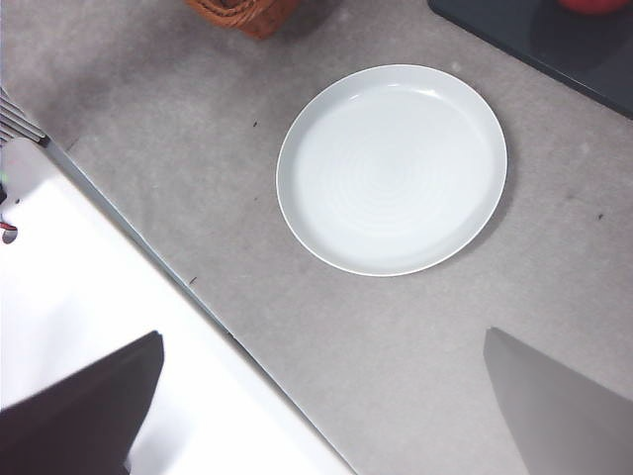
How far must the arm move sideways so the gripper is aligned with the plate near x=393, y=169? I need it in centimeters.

right 5.7

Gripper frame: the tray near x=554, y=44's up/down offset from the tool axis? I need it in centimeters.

up 8.5

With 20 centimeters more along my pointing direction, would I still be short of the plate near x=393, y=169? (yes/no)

yes

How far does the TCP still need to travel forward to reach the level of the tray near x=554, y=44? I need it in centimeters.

29.1

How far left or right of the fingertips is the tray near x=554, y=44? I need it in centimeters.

right 18.6

